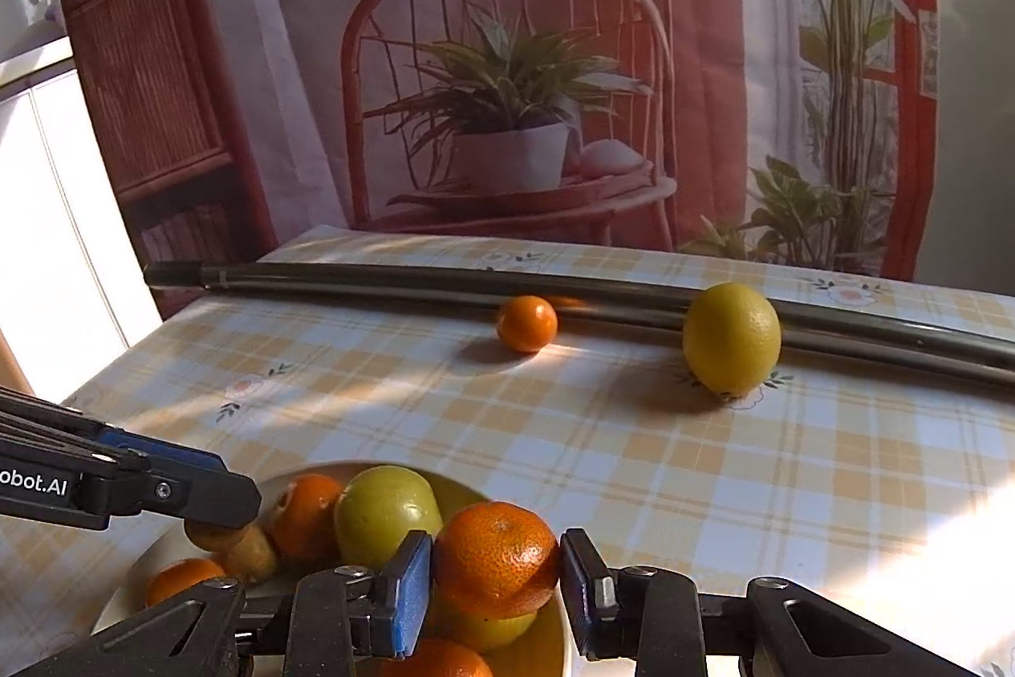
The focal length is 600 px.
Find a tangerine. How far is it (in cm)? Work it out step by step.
Location: (494, 564)
Endpoints: (496, 502), (496, 618)
Size in the image = 618 − 502 = 116 px
Real size ≈ 2.9 cm
Distance = focal length × real size ÷ size in the image = 600 × 2.9 ÷ 116 = 15.0 cm
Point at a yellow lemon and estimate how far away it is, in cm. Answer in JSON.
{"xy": [731, 322], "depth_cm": 28.8}
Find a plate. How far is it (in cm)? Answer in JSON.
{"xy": [530, 670], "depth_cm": 18.4}
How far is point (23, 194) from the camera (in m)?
0.883
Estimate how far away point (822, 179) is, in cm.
74.9
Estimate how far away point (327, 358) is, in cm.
41.1
